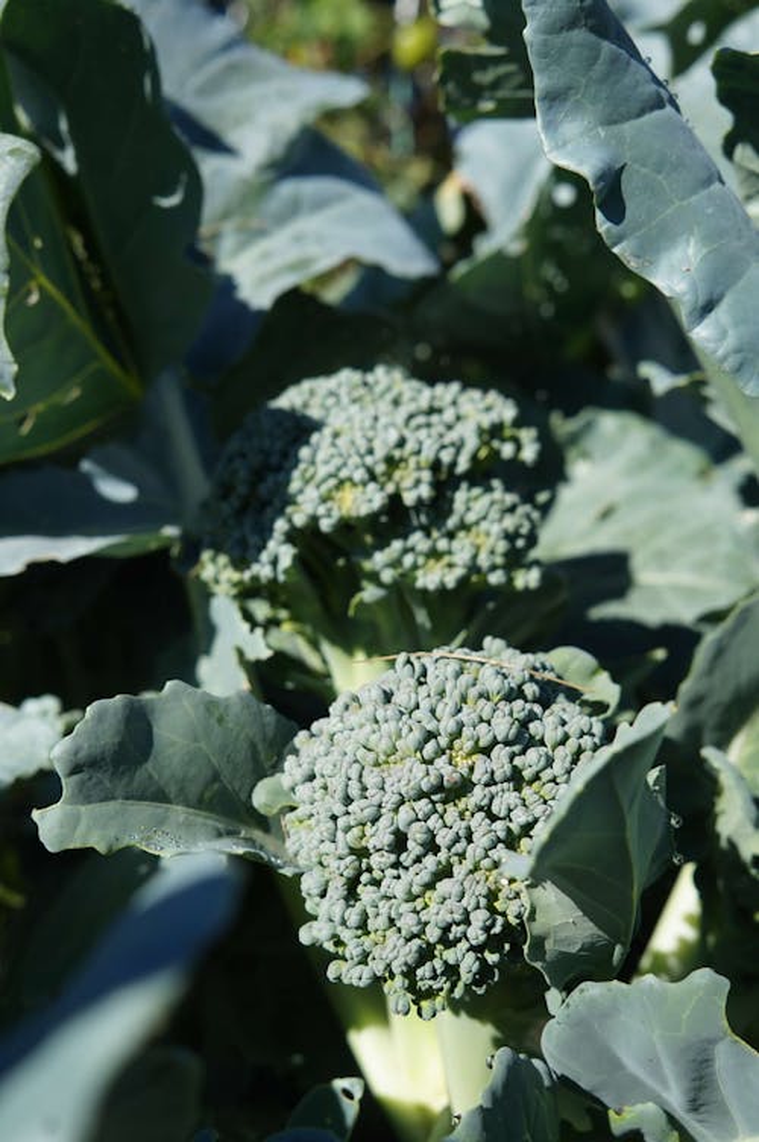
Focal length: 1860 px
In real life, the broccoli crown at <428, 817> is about 0.114 meters long.
